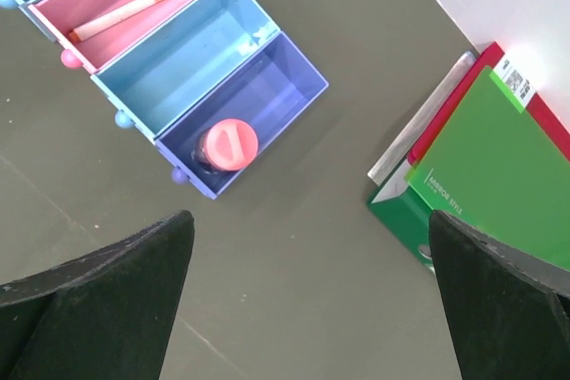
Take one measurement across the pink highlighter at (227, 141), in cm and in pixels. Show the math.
True span ≈ 4.2 cm
Endpoints: (227, 118), (227, 170)
Span in the image = 170 - 118 = 52 px
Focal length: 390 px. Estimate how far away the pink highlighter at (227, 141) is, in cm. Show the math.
Depth = focal length * true span / span in the image = 390 * 4.2 / 52 = 31.5 cm
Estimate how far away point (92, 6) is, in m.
0.388
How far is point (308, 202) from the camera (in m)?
0.468
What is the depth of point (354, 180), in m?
0.489
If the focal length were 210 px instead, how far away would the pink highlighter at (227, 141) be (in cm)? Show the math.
Depth = focal length * true span / span in the image = 210 * 4.2 / 52 = 17.0 cm
